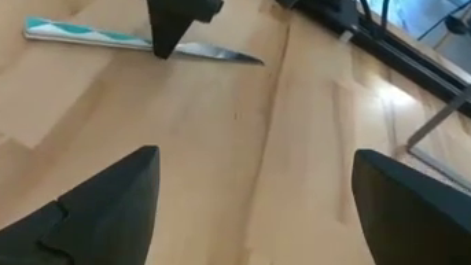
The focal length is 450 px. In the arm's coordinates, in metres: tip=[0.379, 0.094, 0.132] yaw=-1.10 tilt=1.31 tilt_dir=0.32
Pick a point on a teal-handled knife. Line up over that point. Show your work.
Teal-handled knife: pixel (44, 29)
Spot straight below the gripper: below the image
Error right in the image ≈ -0.084 m
Error up in the image ≈ 0.208 m
Image right, in the arm's axes = (cos(yaw), sin(yaw)) = (cos(-1.10), sin(-1.10)) = (0.454, -0.891)
Image up, in the arm's axes = (-sin(yaw), cos(yaw)) = (0.891, 0.454)
Move = error right × image right + error up × image up = -0.084 × (0.454, -0.891) + 0.208 × (0.891, 0.454) = (0.147, 0.169) m
Goal = tip + move = (0.379, 0.094) + (0.147, 0.169) = (0.526, 0.263) m
Distance to move = √(0.147² + 0.169²) = 0.224 m
Lined up to begin with (within 0.02 m)? 0.224 ≥ 0.02, so no
